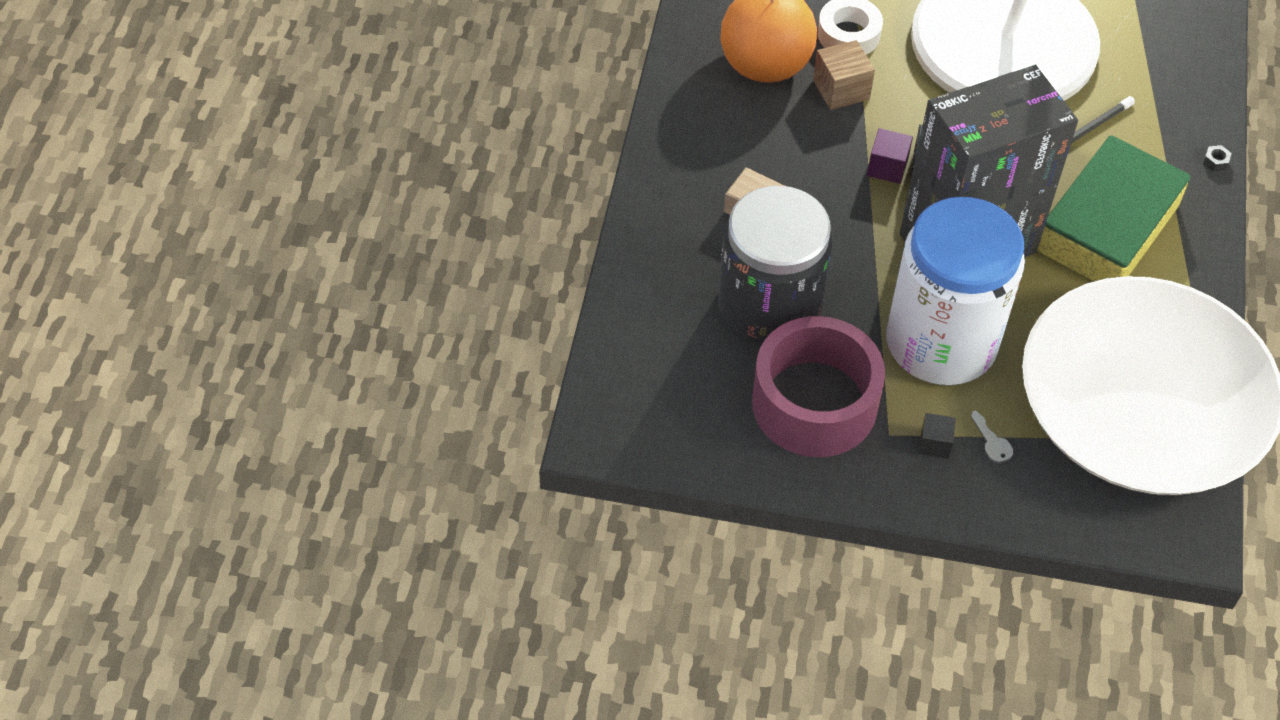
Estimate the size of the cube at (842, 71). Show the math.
Physical size ≈ 5.1 cm
Edges: (835, 45), (851, 103)
Size in the image = √((851 - 835)² + (103 - 45)²) = 60 px
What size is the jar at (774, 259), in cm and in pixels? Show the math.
Physical size ≈ 12.3 cm
Edges: (761, 341), (786, 186)
Size in the image = √((786 - 761)² + (341 - 186)²) = 157 px
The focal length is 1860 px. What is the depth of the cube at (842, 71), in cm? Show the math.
Depth = focal length · physical size / size in the image = 1860 · 5.1 / 60 = 158.1 cm
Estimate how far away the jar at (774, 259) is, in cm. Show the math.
Depth = focal length · physical size / size in the image = 1860 · 12.3 / 157 = 145.7 cm
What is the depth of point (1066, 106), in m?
1.38
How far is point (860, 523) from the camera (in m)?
1.37
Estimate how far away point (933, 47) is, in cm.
161.5
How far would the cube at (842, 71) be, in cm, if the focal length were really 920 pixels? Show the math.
Depth = focal length · physical size / size in the image = 920 · 5.1 / 60 = 78.2 cm
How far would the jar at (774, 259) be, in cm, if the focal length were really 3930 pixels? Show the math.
Depth = focal length · physical size / size in the image = 3930 · 12.3 / 157 = 307.9 cm
